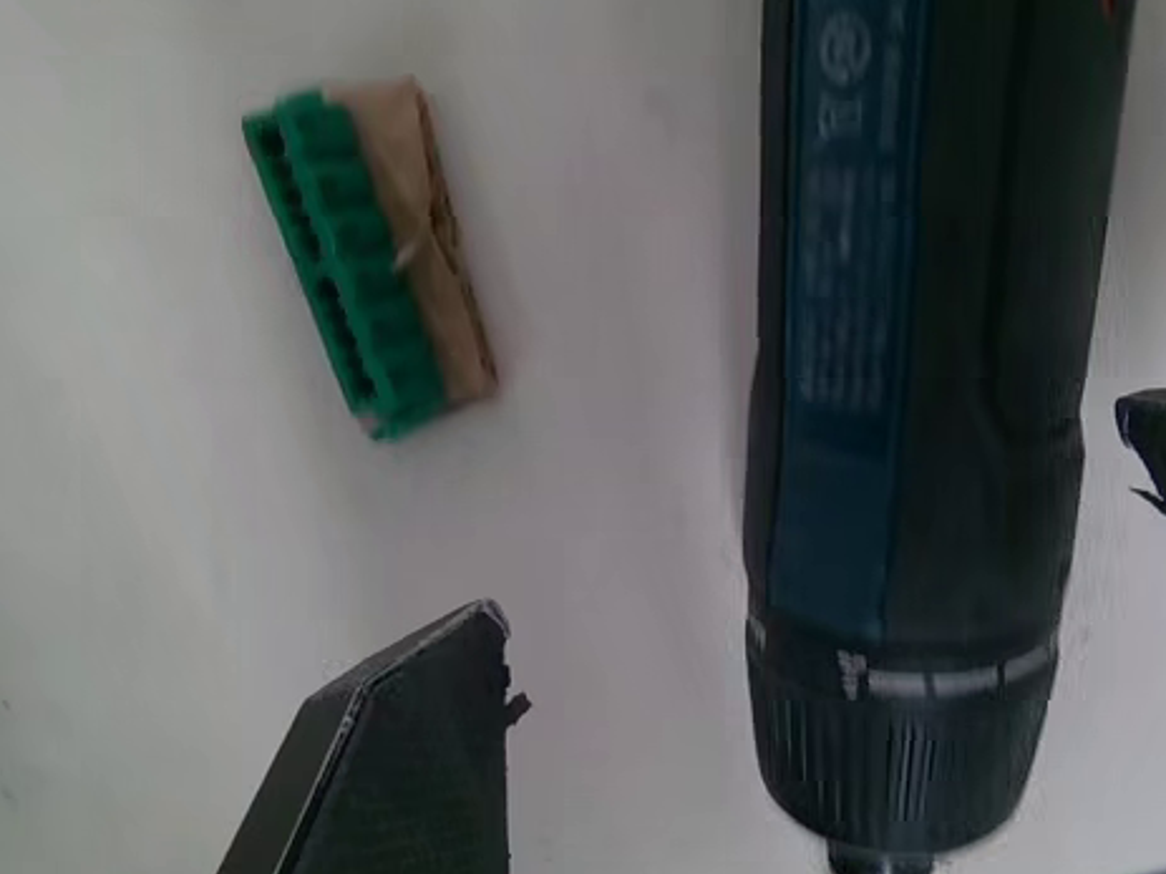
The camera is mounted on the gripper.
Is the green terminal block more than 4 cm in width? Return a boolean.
False
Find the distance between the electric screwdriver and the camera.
9.5 cm, roughly.
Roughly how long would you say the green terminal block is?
About 5.4 cm.
